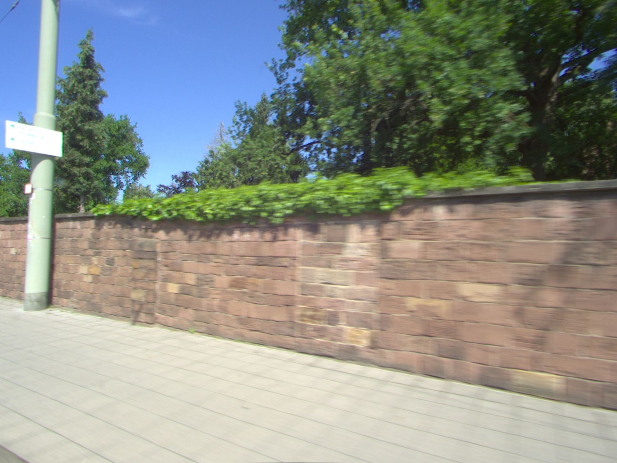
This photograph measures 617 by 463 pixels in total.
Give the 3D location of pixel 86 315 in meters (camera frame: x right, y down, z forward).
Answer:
(-4.34, 1.58, 7.22)

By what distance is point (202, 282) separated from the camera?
229 inches

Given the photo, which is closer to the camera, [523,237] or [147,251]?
[523,237]

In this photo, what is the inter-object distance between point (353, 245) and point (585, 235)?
2.25m

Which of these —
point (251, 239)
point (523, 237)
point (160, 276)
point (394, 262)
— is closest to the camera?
point (523, 237)

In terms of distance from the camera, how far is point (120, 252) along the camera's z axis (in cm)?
676

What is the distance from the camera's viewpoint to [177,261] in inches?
243

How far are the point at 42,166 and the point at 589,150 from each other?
73.0 ft

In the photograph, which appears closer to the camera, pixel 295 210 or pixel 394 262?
pixel 394 262

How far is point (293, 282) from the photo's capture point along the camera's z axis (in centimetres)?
500

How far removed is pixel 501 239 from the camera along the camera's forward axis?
3.83 metres

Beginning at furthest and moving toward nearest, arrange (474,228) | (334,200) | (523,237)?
(334,200), (474,228), (523,237)

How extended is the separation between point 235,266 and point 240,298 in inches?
18.3

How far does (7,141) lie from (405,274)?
8.32 metres

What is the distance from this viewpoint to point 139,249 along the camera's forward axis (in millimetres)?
6664

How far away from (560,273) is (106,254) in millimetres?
7146

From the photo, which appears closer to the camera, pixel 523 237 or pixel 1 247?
pixel 523 237

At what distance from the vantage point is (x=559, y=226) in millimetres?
3589

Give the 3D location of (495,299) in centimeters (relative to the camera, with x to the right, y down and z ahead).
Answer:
(185, 65, 382)

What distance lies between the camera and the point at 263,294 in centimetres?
524

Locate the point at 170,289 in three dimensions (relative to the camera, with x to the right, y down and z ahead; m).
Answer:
(-2.30, 0.94, 6.20)

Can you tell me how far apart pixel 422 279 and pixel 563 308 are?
1.27m

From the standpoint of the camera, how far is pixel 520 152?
14866 mm
